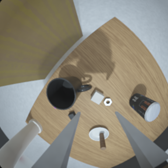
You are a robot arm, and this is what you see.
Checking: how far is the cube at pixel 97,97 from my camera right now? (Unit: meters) It's roughly 0.247 meters from the lens.
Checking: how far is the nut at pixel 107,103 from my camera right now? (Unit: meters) It's roughly 0.274 meters from the lens.
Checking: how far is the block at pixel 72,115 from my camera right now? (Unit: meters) It's roughly 0.279 meters from the lens.
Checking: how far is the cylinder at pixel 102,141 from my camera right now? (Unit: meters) It's roughly 0.238 meters from the lens.
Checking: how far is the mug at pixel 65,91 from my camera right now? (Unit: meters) It's roughly 0.290 meters from the lens.
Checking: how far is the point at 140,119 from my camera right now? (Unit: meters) It's roughly 0.271 meters from the lens.
